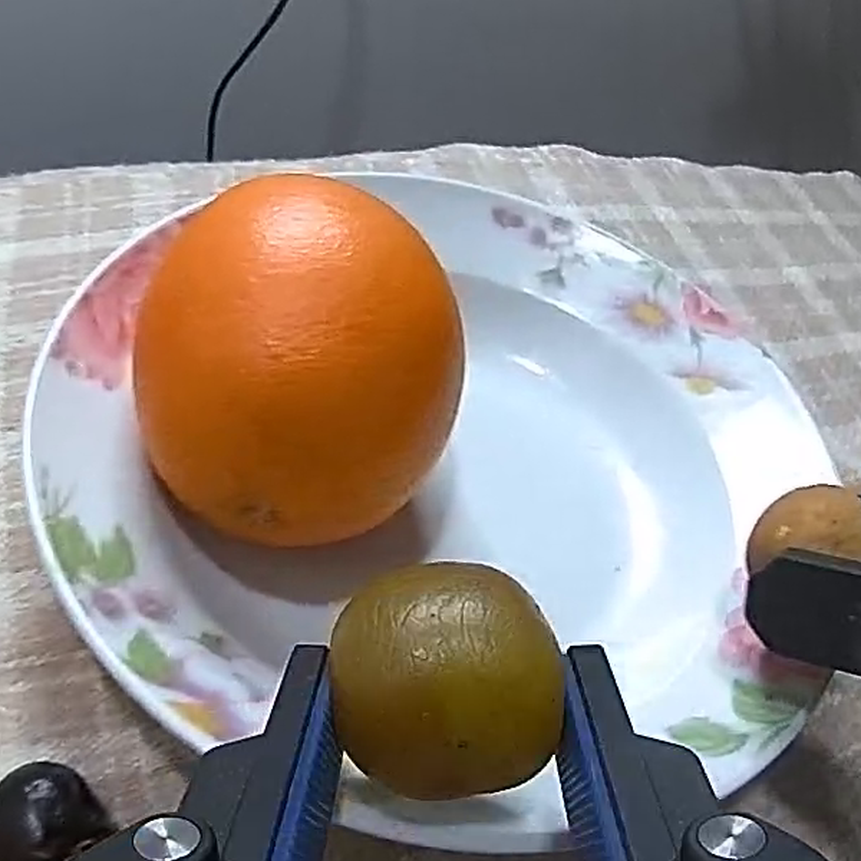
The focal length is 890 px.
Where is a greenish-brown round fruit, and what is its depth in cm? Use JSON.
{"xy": [449, 678], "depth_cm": 10.6}
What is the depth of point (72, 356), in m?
0.169
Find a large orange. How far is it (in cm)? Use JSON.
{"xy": [299, 359], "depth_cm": 14.3}
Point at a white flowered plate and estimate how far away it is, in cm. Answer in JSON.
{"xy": [612, 484], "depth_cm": 21.5}
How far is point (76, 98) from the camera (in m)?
0.393
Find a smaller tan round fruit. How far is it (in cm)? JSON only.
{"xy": [812, 527], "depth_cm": 14.8}
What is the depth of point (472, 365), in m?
0.231
